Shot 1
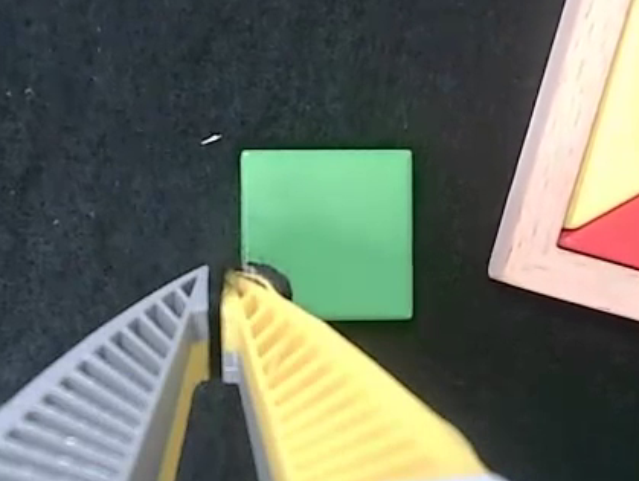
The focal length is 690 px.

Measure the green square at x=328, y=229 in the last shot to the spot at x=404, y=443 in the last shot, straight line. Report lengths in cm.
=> 5.8
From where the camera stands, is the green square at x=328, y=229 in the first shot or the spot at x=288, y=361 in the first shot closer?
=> spot at x=288, y=361 in the first shot
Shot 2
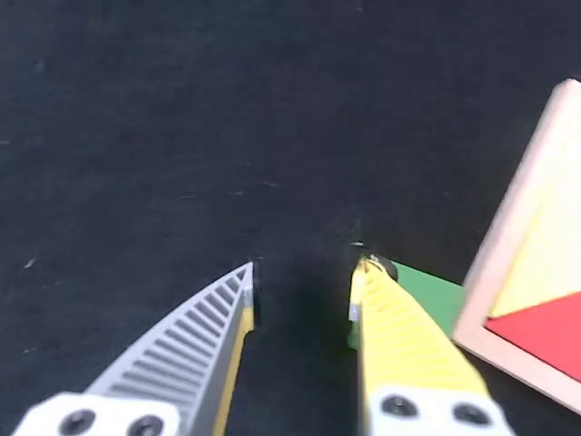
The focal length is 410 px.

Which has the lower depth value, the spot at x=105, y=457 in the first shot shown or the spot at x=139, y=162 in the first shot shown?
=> spot at x=105, y=457 in the first shot shown
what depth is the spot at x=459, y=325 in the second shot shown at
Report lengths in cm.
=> 16.0
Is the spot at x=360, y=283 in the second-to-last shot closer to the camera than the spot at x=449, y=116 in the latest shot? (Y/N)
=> Y.
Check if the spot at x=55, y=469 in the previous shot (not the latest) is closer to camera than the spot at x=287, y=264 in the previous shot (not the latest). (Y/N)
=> Y.
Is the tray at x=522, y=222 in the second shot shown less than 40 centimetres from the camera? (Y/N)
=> Y.
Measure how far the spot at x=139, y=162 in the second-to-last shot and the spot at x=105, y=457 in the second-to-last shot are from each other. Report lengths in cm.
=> 7.7
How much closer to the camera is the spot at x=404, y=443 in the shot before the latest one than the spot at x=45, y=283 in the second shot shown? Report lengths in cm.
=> 6.0
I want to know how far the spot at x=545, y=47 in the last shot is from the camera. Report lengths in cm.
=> 18.3
